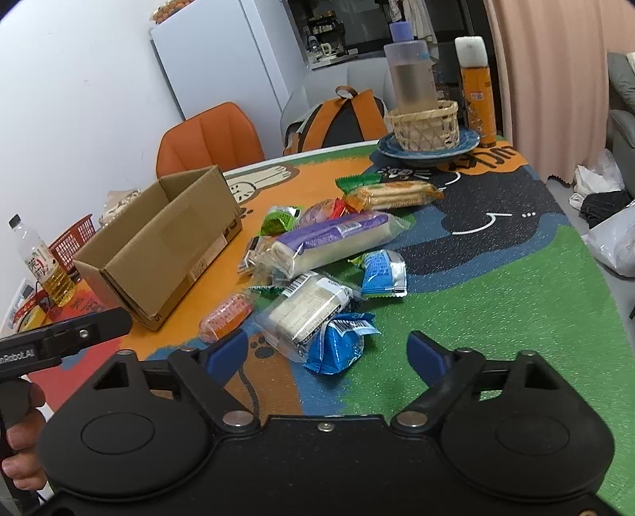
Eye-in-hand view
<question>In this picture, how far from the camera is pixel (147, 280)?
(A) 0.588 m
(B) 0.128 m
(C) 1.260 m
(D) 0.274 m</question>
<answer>(D) 0.274 m</answer>
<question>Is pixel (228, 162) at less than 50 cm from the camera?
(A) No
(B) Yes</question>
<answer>(A) No</answer>
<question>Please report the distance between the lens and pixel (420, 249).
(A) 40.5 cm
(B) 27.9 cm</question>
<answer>(B) 27.9 cm</answer>
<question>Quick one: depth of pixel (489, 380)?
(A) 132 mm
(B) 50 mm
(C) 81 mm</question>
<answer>(C) 81 mm</answer>
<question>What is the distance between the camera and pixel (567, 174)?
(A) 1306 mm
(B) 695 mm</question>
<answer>(A) 1306 mm</answer>
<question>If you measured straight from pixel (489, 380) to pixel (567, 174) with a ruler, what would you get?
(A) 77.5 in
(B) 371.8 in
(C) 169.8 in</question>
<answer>(A) 77.5 in</answer>
